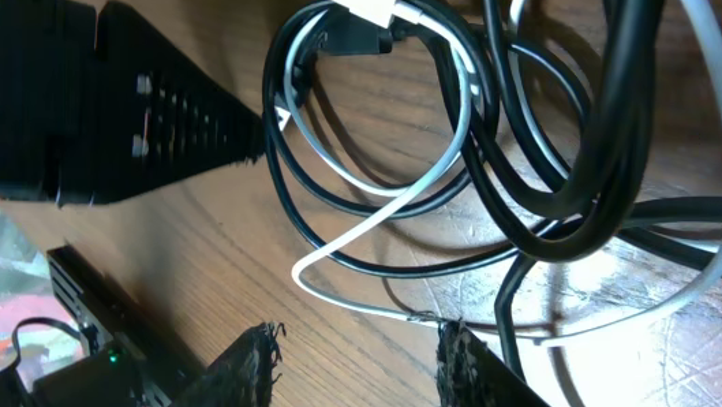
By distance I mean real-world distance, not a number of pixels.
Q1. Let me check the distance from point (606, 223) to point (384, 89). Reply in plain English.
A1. The vector from point (606, 223) to point (384, 89) has a length of 0.097 meters.

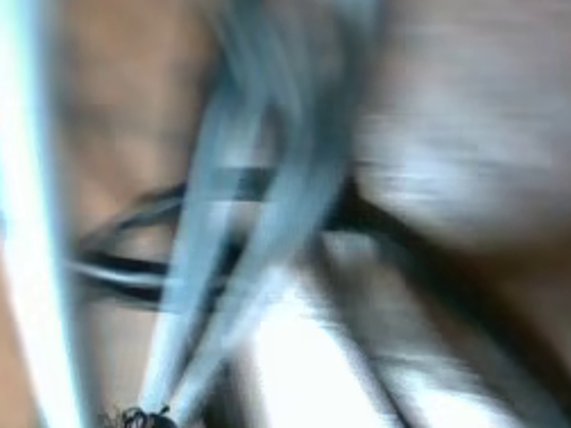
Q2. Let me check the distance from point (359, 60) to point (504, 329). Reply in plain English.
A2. The vector from point (359, 60) to point (504, 329) has a length of 0.044 meters.

